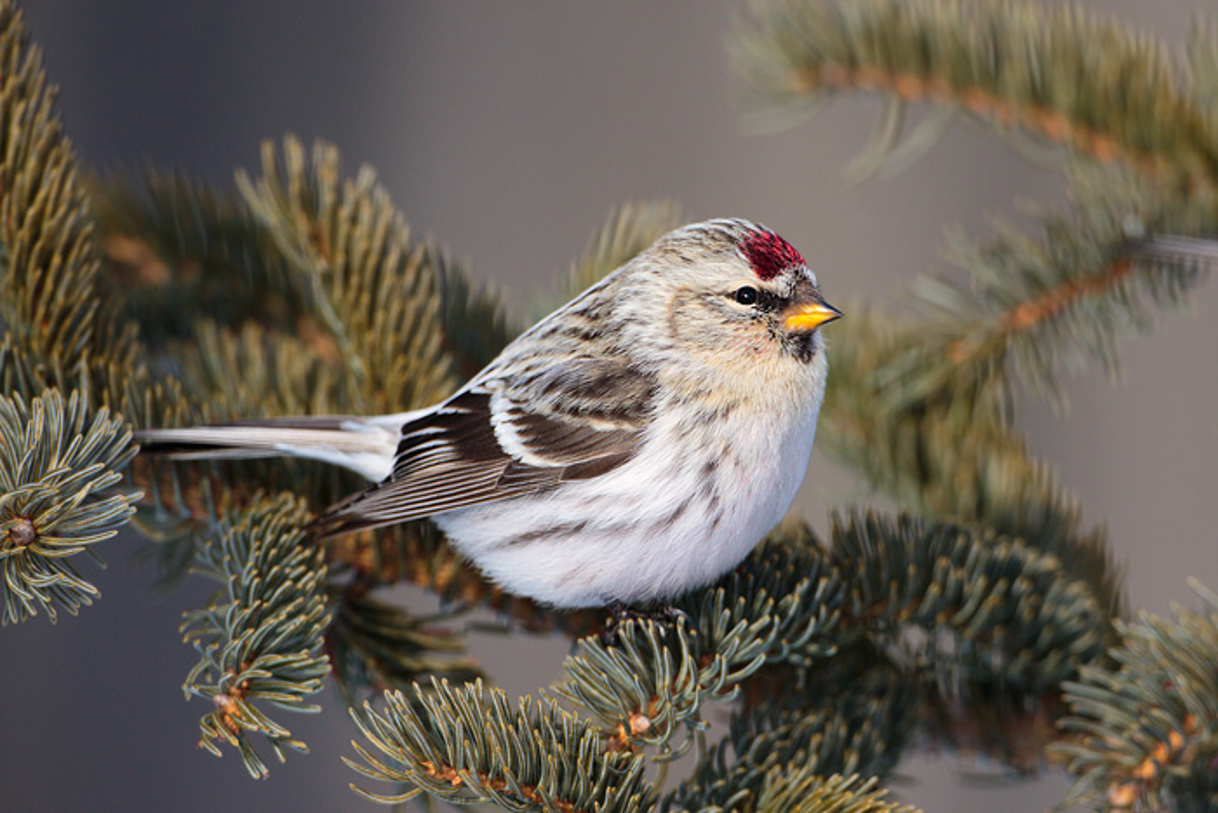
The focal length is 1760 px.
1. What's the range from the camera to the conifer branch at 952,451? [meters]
0.320 m
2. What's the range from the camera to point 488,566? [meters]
0.291 m
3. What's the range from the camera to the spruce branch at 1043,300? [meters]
0.320 m
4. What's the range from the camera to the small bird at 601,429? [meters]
0.296 m
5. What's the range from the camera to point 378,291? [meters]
0.297 m
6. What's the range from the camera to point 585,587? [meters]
0.286 m
